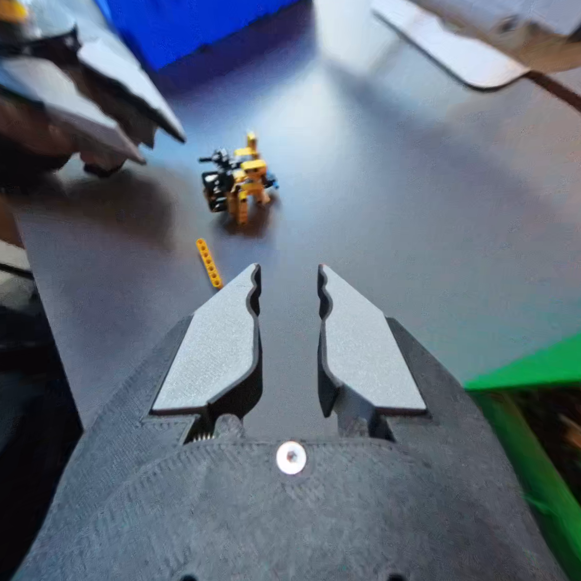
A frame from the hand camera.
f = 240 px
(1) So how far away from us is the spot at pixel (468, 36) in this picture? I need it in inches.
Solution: The depth is 11.9 inches.
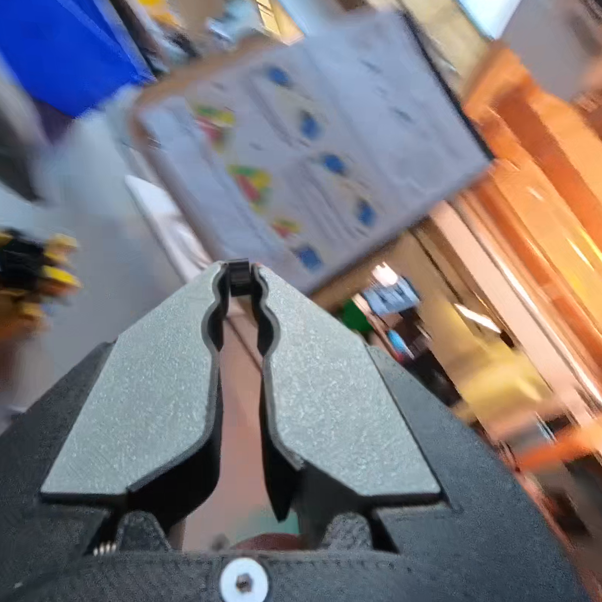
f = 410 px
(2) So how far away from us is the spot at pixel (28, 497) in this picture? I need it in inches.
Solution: The depth is 2.2 inches.
